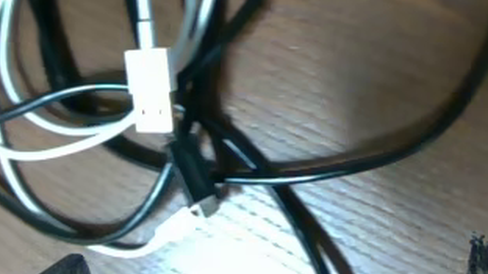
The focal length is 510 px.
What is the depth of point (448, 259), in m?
0.154
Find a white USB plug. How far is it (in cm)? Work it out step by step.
Position in the image: (150, 71)
Edges: (150, 49), (150, 132)
Apparent span = 132 − 49 = 83 px
Actual span ≈ 2.6 cm
Depth = focal length × actual span / apparent span = 510 × 2.6 / 83 = 16.0 cm
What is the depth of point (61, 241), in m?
0.200
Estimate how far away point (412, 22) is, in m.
0.154
